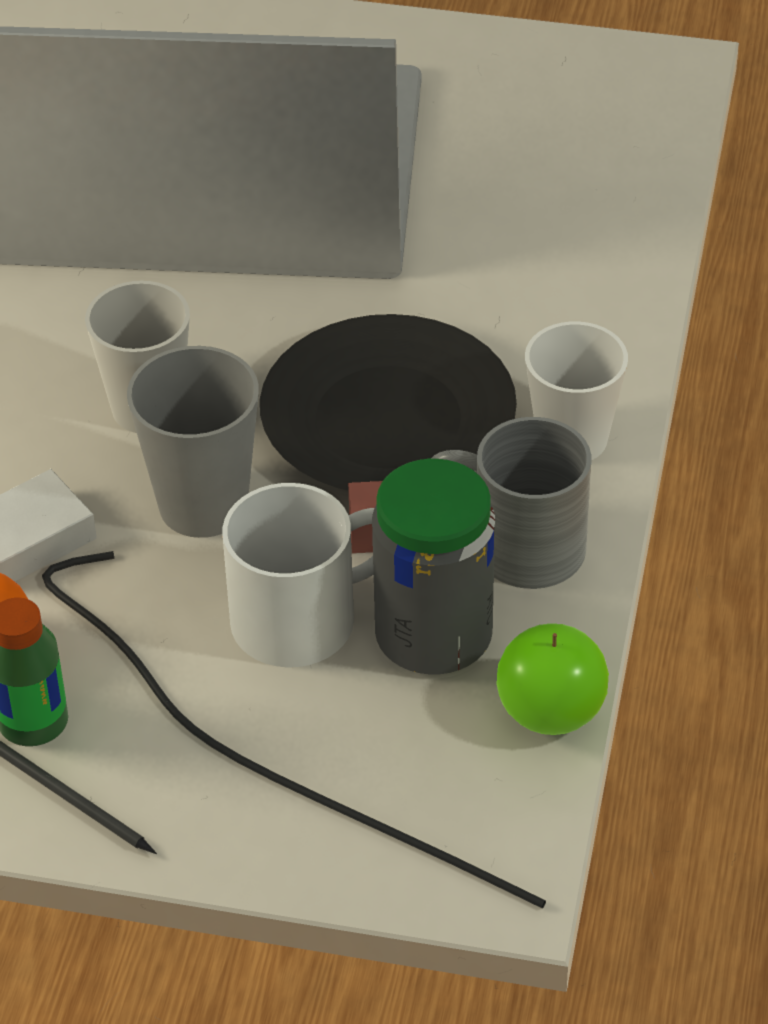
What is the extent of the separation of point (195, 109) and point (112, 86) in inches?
2.28

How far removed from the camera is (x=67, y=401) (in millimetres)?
1874

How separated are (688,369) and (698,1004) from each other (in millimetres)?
862

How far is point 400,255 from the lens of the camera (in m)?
1.934

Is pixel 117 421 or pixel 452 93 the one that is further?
pixel 452 93

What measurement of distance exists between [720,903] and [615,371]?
963 mm

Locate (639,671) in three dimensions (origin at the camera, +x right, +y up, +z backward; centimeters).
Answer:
(26.7, -16.7, -282.7)

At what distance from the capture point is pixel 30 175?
189.5 centimetres

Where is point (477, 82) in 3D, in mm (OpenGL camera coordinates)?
(73, 335, -2110)

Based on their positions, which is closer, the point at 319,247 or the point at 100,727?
the point at 100,727

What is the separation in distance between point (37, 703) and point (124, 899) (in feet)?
0.437

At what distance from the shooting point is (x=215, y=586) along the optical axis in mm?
1755

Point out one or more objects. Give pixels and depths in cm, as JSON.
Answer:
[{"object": "laptop", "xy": [205, 152], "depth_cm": 186.5}, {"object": "mug", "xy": [534, 523], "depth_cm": 170.4}]

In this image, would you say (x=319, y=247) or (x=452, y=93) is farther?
(x=452, y=93)

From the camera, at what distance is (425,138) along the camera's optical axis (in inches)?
81.25

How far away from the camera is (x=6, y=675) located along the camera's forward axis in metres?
1.619

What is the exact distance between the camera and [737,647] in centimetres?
284.8

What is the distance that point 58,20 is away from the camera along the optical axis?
2173 mm
